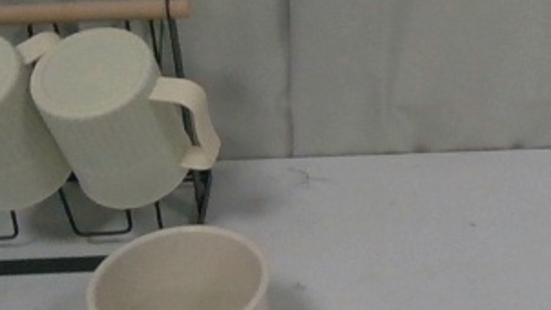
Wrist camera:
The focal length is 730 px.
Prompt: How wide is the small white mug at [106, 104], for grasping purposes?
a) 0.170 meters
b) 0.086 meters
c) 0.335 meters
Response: b) 0.086 meters

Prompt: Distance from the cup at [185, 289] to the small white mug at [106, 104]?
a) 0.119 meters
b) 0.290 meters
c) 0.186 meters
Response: a) 0.119 meters

